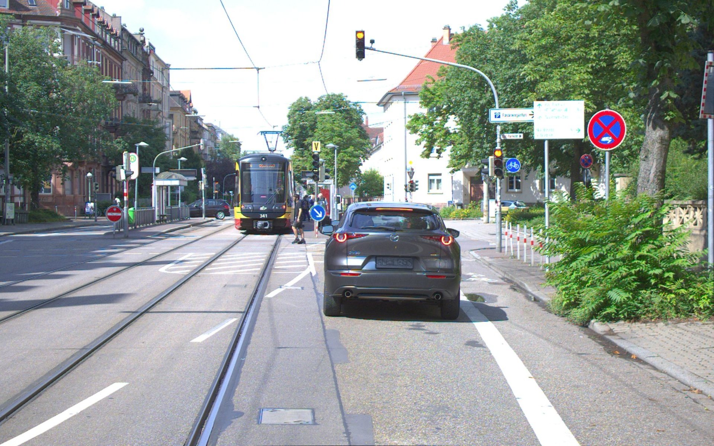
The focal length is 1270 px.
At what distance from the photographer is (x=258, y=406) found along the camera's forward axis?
30.7ft

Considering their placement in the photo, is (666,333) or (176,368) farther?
(666,333)

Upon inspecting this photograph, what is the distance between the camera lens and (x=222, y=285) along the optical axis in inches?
872

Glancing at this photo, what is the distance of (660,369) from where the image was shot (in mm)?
12592

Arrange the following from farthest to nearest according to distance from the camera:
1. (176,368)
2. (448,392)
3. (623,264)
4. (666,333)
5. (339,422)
1. (623,264)
2. (666,333)
3. (176,368)
4. (448,392)
5. (339,422)

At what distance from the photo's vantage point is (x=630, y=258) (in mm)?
16496

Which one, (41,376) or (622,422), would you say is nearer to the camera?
(622,422)

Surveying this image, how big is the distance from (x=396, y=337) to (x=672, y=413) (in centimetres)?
512

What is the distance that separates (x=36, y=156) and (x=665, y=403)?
70.0 meters

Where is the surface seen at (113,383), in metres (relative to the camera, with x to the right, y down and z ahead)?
(-1.98, 1.34, 10.48)

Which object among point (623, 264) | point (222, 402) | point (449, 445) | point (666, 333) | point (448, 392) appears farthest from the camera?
point (623, 264)

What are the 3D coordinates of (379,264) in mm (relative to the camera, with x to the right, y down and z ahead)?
(312, 560, 15728)

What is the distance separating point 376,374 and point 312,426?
2.75 meters

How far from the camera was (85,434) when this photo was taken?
8.29m

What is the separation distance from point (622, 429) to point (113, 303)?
1105 cm

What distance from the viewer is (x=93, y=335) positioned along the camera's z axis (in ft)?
47.2

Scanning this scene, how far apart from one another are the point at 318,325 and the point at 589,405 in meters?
5.97

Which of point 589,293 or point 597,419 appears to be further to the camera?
point 589,293

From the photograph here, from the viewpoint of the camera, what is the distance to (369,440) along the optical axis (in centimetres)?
815

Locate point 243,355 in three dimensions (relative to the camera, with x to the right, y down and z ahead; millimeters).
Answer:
(-1129, 1379, 12929)

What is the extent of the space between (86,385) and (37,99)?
219 ft

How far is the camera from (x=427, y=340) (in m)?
14.2

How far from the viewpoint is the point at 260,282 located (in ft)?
76.0
